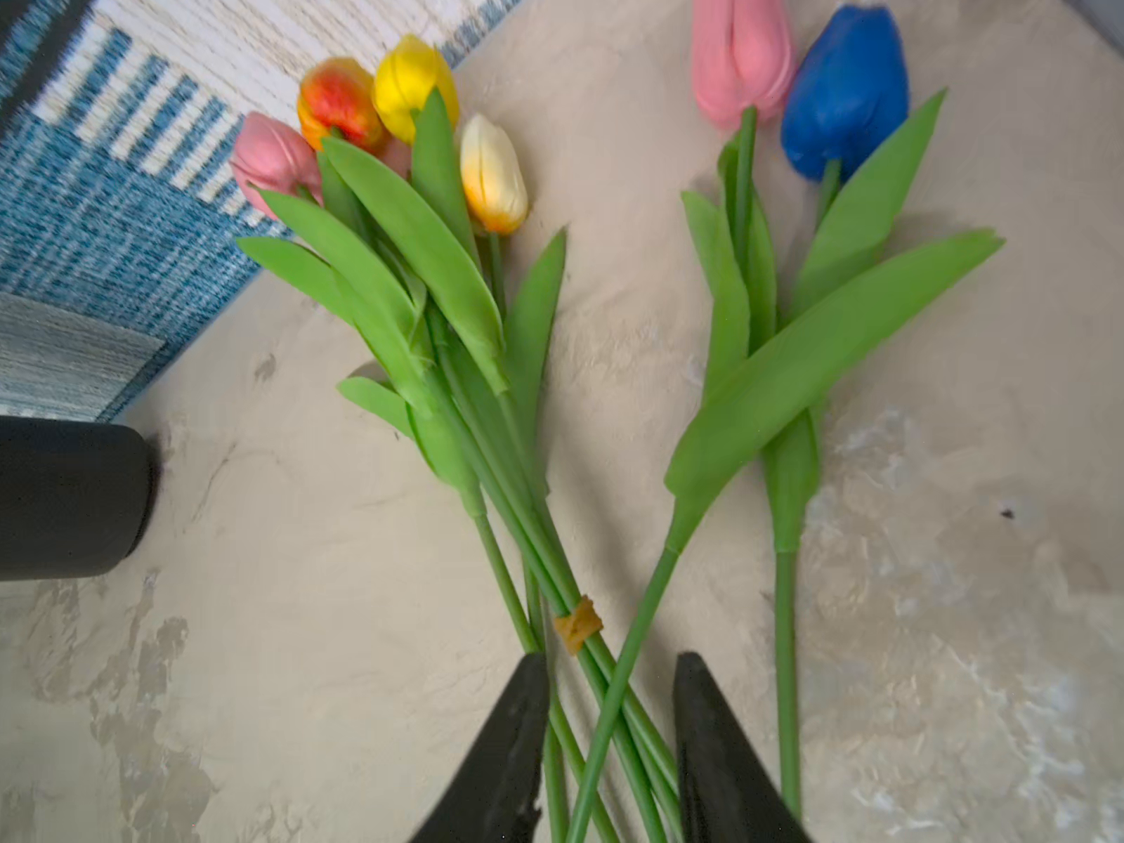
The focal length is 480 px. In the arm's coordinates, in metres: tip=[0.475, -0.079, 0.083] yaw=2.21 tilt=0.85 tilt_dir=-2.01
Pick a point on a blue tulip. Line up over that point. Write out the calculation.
Blue tulip: pixel (848, 93)
Going straight down, the gripper lands at: (702, 636)
Gap right in the picture ≈ 0.059 m
Gap up in the picture ≈ 0.134 m
Picture right, in the arm's axes = (cos(yaw), sin(yaw)) = (cos(2.21), sin(2.21)) = (-0.597, 0.803)
Picture up, in the arm's axes = (-sin(yaw), cos(yaw)) = (-0.803, -0.597)
Move = gap right × picture right + gap up × picture up = 0.059 × (-0.597, 0.803) + 0.134 × (-0.803, -0.597) = (-0.143, -0.033) m
New position = tip + move = (0.475, -0.079) + (-0.143, -0.033) = (0.332, -0.112) m
Length of the move = √((-0.143)² + (-0.033)²) = 0.147 m
Lined up before moving (within 0.02 m)? 0.147 ≥ 0.02, so no
